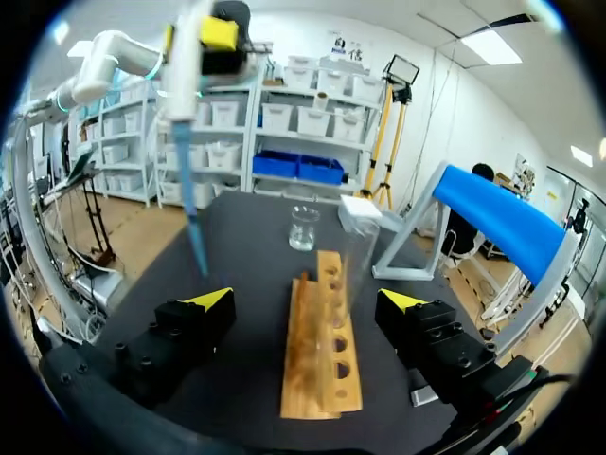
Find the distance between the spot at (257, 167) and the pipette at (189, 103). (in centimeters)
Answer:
173.5
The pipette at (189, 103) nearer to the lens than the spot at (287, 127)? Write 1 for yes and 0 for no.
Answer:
1
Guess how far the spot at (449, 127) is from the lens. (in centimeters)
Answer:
202.2
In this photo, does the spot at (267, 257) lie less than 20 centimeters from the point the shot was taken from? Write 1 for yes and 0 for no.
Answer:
0
